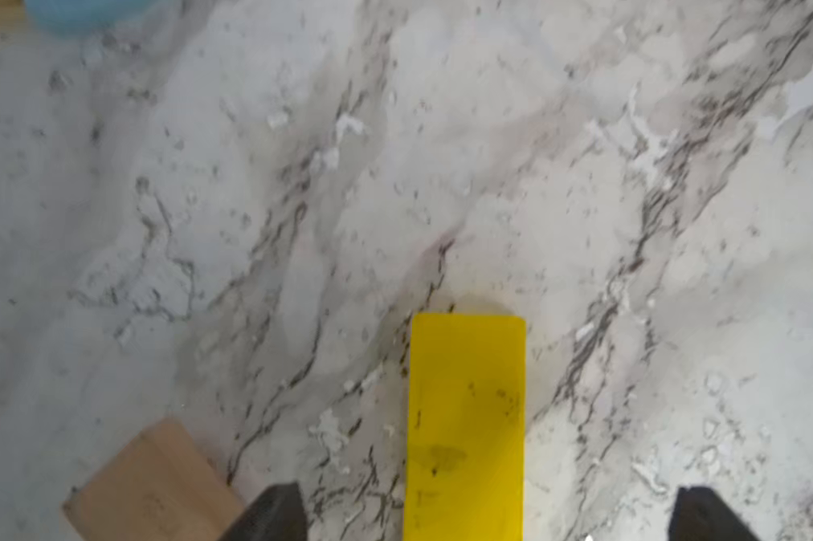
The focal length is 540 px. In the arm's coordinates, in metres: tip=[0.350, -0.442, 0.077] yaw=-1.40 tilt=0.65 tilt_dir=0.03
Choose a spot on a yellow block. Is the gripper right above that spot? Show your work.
Yellow block: pixel (463, 488)
Spot straight below the gripper: (466, 444)
Error right in the image ≈ -0.001 m
Error up in the image ≈ -0.010 m
Image right, in the arm's axes = (cos(yaw), sin(yaw)) = (cos(-1.40), sin(-1.40)) = (0.170, -0.985)
Image up, in the arm's axes = (-sin(yaw), cos(yaw)) = (0.985, 0.170)
Move = error right × image right + error up × image up = -0.001 × (0.170, -0.985) + (-0.010) × (0.985, 0.170) = (-0.010, -0.001) m
Target = tip + move = (0.350, -0.442) + (-0.010, -0.001) = (0.340, -0.443) m
Length of the move = √((-0.010)² + (-0.001)²) = 0.010 m
Lined up (within 0.02 m)? 0.010 < 0.02, so yes
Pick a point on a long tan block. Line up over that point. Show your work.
Long tan block: pixel (148, 512)
Spot straight below the gripper: (466, 444)
Error right in the image ≈ -0.076 m
Error up in the image ≈ -0.012 m
Image right, in the arm's axes = (cos(yaw), sin(yaw)) = (cos(-1.40), sin(-1.40)) = (0.170, -0.985)
Image up, in the arm's axes = (-sin(yaw), cos(yaw)) = (0.985, 0.170)
Move = error right × image right + error up × image up = -0.076 × (0.170, -0.985) + (-0.012) × (0.985, 0.170) = (-0.025, 0.073) m
Target = tip + move = (0.350, -0.442) + (-0.025, 0.073) = (0.325, -0.369) m
Length of the move = √((-0.025)² + 0.073²) = 0.077 m
Lined up to begin with (within 0.02 m)? 0.077 ≥ 0.02, so no
